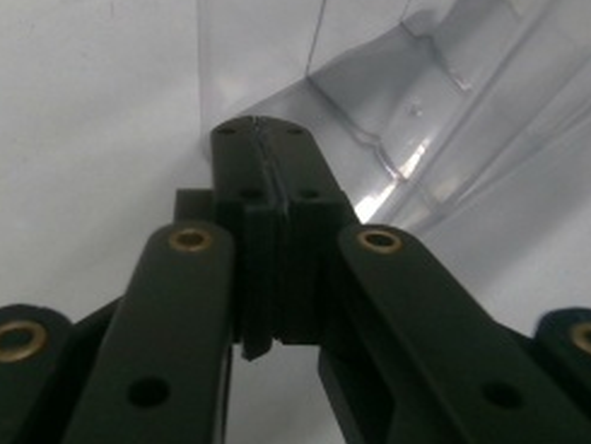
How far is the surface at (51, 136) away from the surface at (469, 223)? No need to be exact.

12 centimetres

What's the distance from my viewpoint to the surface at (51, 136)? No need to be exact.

14 centimetres

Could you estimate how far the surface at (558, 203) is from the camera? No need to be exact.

16 centimetres

